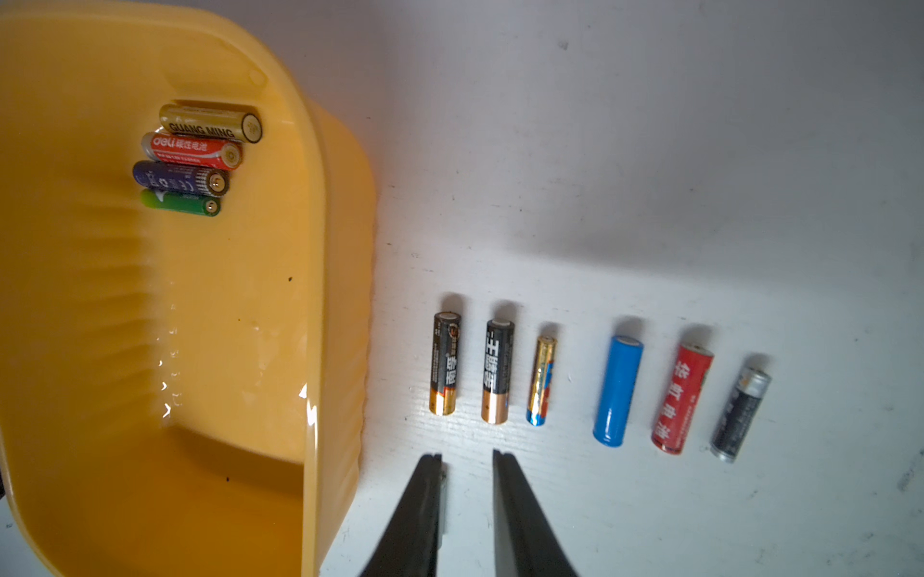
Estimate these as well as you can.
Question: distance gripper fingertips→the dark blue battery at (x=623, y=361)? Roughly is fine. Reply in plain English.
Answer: Straight-line range from the fingertips to the dark blue battery at (x=623, y=361): 92 millimetres.

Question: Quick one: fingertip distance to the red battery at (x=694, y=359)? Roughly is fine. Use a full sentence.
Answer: From the fingertips, the distance to the red battery at (x=694, y=359) comes to 113 millimetres.

